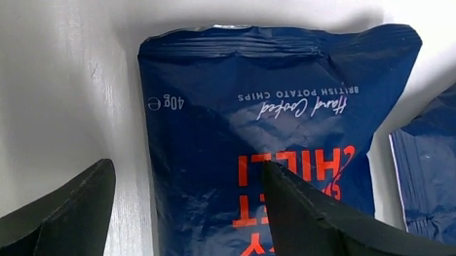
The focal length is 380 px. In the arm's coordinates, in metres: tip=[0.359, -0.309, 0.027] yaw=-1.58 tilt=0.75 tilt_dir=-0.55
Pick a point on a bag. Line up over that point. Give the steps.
Bag: pixel (240, 97)
Going straight down, the gripper lands at: (190, 172)
Offset right in the image ≈ 0.020 m
Offset up in the image ≈ 0.029 m
Image right, in the arm's axes = (cos(yaw), sin(yaw)) = (cos(-1.58), sin(-1.58)) = (-0.009, -1.000)
Image up, in the arm's axes = (-sin(yaw), cos(yaw)) = (1.000, -0.009)
Move = offset right × image right + offset up × image up = 0.020 × (-0.009, -1.000) + 0.029 × (1.000, -0.009) = (0.029, -0.020) m
Target = tip + move = (0.359, -0.309) + (0.029, -0.020) = (0.388, -0.329) m
Length of the move = √(0.029² + (-0.020)²) = 0.035 m
Lined up before the move (within 0.02 m)? 0.035 ≥ 0.02, so no
